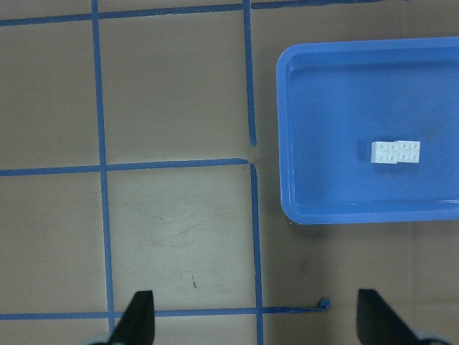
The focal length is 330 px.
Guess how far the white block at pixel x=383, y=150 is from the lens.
49.8cm

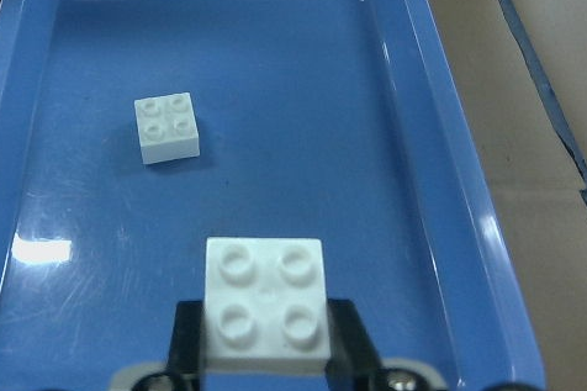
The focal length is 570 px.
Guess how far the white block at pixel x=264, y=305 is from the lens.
14.8cm

